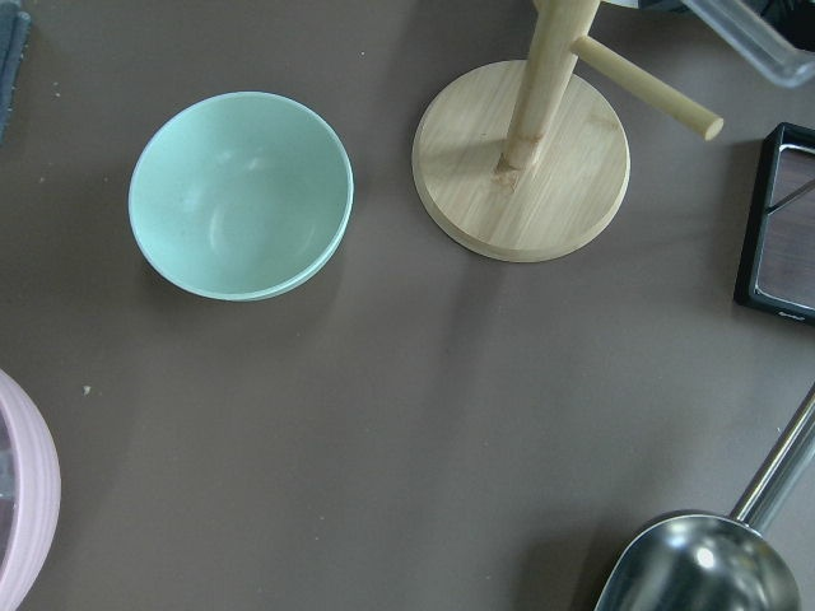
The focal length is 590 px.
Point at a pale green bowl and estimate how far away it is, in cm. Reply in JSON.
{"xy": [242, 185], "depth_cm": 40.0}
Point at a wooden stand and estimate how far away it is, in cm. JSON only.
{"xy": [522, 164], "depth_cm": 39.7}
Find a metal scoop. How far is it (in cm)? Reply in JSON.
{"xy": [694, 560], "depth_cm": 33.1}
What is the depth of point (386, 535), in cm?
35.7
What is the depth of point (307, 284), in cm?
39.7
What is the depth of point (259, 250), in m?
0.394
